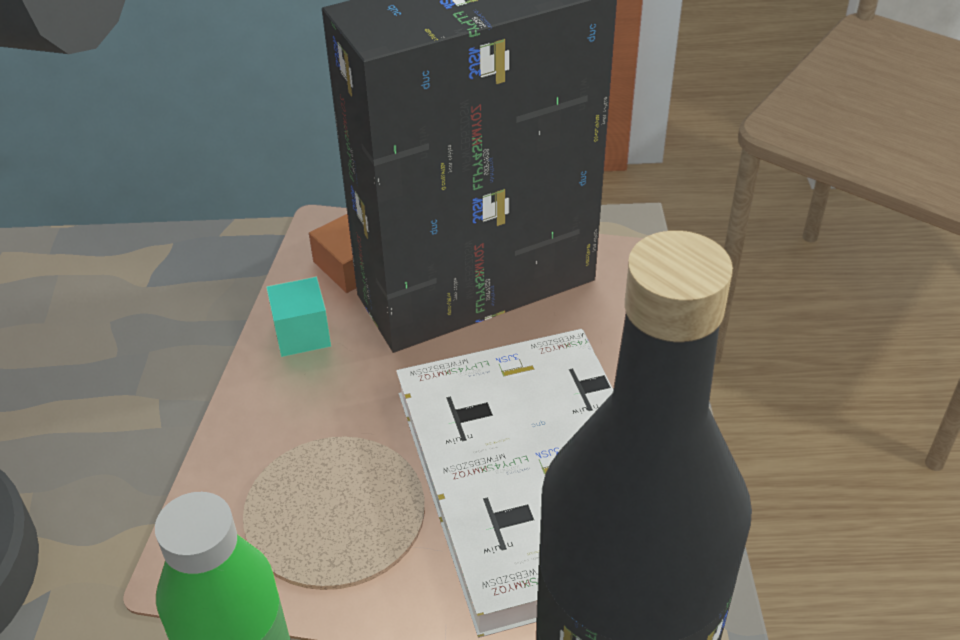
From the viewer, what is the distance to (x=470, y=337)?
2.406 feet

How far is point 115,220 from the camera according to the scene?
123.9 cm

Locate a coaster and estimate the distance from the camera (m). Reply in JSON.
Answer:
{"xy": [334, 512], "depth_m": 0.633}

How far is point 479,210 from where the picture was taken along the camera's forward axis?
2.221 feet

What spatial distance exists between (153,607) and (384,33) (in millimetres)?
323

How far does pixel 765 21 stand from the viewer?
2.670 m

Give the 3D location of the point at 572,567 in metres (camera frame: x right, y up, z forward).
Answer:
(0.032, -0.087, 0.399)

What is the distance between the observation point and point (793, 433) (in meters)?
1.792

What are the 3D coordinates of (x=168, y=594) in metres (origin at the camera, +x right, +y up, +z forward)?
(-0.127, -0.111, 0.463)

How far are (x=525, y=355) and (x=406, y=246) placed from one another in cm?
9.9

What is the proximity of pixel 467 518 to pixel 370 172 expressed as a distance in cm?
19.6

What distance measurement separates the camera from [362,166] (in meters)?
0.642

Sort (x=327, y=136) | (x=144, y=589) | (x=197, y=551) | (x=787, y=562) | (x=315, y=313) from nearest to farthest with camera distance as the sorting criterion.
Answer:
1. (x=197, y=551)
2. (x=144, y=589)
3. (x=315, y=313)
4. (x=327, y=136)
5. (x=787, y=562)

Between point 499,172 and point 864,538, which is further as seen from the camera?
point 864,538

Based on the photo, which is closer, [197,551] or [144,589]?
[197,551]

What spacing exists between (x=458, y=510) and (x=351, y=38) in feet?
0.835

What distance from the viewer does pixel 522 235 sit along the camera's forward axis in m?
0.708

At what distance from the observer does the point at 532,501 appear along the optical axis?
61.5cm
